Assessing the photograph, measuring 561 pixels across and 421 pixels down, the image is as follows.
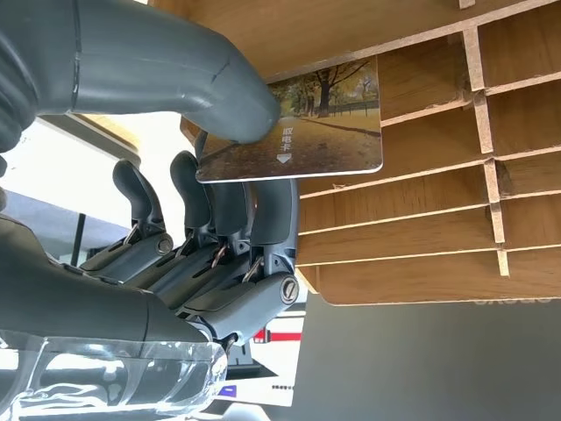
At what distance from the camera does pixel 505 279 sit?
0.628 ft

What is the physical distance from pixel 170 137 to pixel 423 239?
0.229 meters

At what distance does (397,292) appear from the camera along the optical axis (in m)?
0.214

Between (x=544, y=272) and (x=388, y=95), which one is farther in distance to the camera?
(x=544, y=272)

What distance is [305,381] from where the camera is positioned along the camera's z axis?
0.329m

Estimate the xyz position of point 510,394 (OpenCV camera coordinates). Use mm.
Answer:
(158, 127, 263)

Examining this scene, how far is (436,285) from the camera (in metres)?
0.206

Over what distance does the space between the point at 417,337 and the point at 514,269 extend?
140 millimetres

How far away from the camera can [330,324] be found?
0.350 metres

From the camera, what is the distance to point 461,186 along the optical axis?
0.540 ft

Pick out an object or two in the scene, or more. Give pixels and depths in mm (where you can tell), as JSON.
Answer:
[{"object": "room key card", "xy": [306, 118]}, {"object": "tray", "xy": [507, 175], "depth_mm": 155}]

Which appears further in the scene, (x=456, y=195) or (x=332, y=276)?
(x=332, y=276)

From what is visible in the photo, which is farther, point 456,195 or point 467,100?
point 456,195

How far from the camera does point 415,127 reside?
0.158 m

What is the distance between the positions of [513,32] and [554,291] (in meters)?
0.123

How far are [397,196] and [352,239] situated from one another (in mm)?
40

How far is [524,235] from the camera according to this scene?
169mm

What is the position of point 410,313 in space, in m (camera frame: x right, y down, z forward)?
(0.110, 0.087, 0.323)
